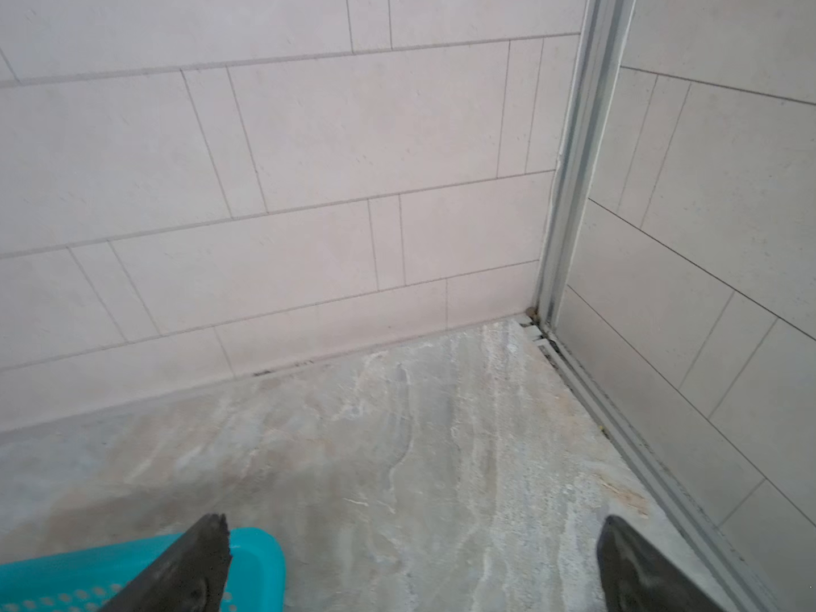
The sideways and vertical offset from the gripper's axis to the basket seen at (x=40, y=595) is 0.24 meters left and 0.17 meters down.
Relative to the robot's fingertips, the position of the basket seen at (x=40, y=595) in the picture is lower.
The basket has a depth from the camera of 0.24 meters.
